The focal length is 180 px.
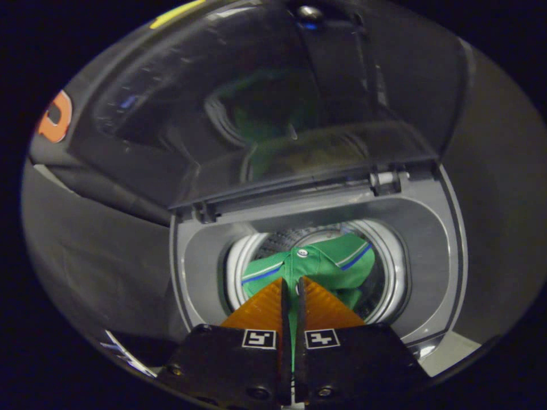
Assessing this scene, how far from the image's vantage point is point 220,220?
0.754ft

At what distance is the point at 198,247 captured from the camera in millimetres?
242

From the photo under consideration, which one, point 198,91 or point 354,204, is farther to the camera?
point 354,204

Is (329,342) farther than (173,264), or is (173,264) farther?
(173,264)

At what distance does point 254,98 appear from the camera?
112 mm

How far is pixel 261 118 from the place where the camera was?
0.13 metres

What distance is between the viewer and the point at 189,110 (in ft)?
0.37

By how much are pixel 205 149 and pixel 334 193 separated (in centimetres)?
14.1

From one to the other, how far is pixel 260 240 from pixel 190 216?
0.373 feet

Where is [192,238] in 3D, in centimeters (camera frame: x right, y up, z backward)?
(-11.5, -5.2, -23.5)

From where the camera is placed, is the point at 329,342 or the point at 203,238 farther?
the point at 203,238

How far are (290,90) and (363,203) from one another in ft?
0.45

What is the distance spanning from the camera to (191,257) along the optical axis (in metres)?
0.23

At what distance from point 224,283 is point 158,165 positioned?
0.20 meters

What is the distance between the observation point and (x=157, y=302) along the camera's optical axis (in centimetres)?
74.8

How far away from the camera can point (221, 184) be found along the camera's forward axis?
21.0 cm

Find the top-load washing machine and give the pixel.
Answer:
(432, 228)

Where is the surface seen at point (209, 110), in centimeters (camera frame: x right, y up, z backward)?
(-5.2, 8.3, -11.7)
